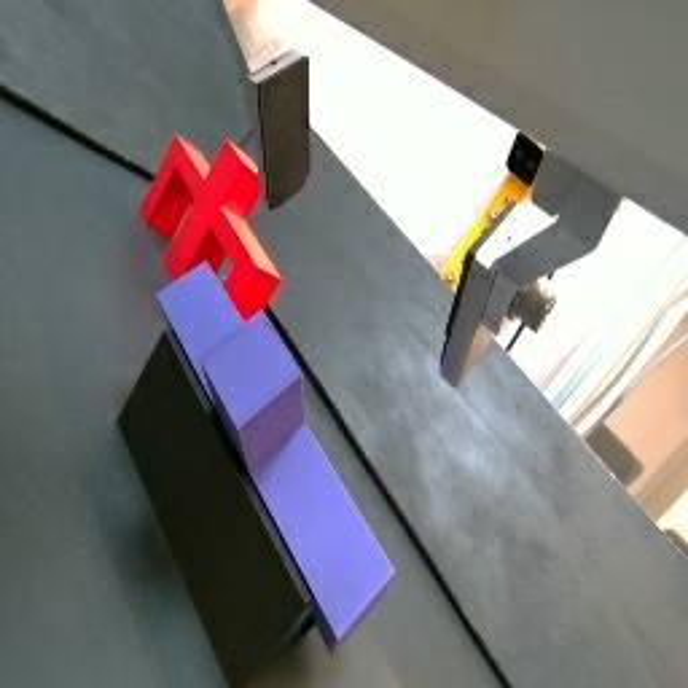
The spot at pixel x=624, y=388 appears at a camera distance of 19.9 inches.
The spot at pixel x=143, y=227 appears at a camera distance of 15.3 inches.
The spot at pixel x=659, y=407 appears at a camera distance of 87.3 inches.
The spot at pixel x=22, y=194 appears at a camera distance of 11.2 inches.
